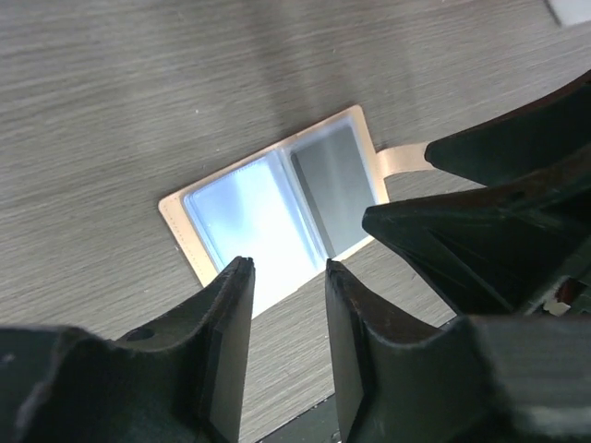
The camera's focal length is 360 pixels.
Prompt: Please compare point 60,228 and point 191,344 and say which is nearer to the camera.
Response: It's point 191,344.

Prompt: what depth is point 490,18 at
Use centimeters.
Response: About 31.1 centimetres from the camera.

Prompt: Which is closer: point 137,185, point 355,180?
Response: I'd say point 137,185.

